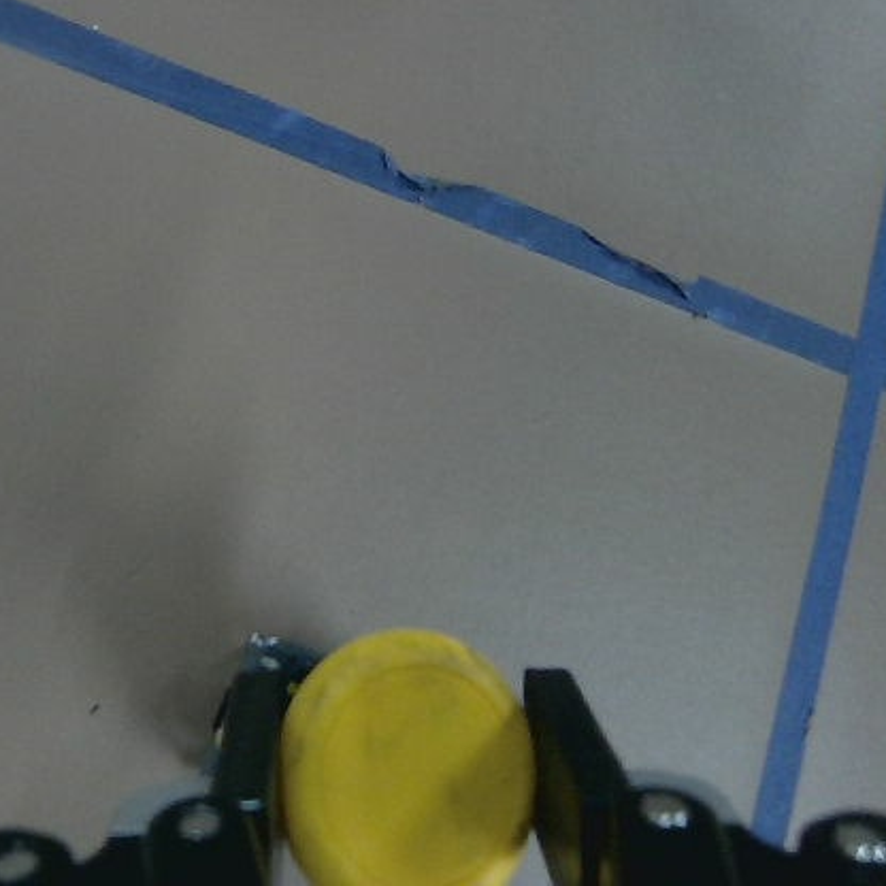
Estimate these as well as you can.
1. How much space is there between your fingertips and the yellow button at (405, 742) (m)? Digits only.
0.019
